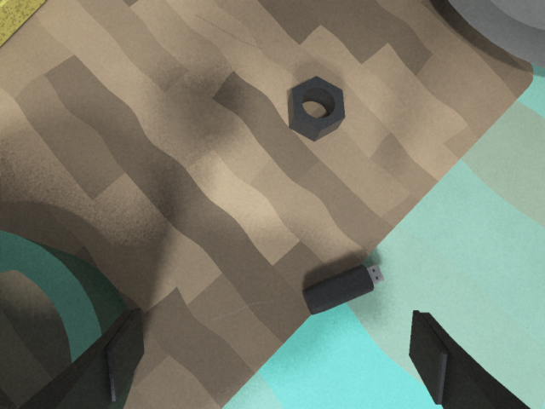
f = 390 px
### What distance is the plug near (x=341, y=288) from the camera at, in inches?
7.0 in

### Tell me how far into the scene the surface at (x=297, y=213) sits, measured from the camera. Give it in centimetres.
19.1 cm

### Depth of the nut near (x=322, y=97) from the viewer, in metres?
0.202 m

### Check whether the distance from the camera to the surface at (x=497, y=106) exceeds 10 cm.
yes

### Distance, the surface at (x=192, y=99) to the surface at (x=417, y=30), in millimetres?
137 mm

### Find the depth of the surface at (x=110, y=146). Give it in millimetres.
187 mm

